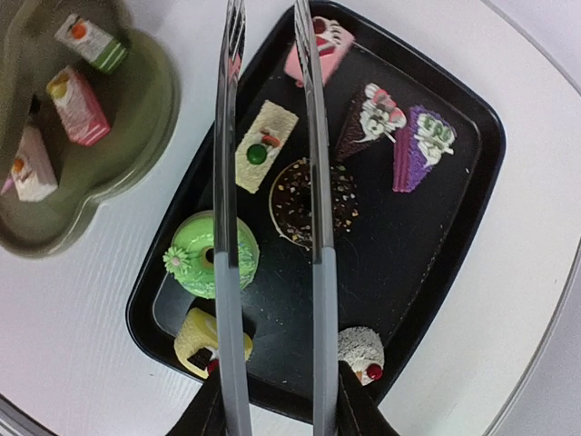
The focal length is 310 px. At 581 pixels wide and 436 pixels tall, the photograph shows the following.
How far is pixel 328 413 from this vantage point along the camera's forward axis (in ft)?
0.228

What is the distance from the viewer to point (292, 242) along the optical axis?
9.41 inches

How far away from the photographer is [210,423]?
0.064 m

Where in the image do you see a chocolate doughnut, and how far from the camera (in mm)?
(289, 207), 224 mm

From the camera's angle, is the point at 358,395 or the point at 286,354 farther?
the point at 286,354

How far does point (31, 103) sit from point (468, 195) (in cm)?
44.0

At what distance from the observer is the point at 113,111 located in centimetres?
23.7

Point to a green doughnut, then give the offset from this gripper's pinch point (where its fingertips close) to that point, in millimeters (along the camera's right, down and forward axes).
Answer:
[193,256], offset (-65, -24, 128)

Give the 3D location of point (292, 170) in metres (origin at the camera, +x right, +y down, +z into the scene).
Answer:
(0.006, -0.035, 0.225)

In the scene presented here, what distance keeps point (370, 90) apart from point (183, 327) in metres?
0.233

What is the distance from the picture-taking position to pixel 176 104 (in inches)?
9.46

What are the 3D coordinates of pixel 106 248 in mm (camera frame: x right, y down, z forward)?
(-157, 27, 246)

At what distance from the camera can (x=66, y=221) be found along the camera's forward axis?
0.233m

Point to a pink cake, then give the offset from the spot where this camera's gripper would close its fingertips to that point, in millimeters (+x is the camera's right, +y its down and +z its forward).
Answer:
(329, 41), offset (33, -179, 105)

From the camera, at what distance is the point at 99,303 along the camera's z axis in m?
0.247

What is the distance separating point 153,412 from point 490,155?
421mm

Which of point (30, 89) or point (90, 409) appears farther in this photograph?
point (90, 409)

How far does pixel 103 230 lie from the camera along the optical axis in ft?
0.803

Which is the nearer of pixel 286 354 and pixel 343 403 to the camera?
pixel 343 403

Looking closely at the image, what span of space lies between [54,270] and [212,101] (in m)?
0.219
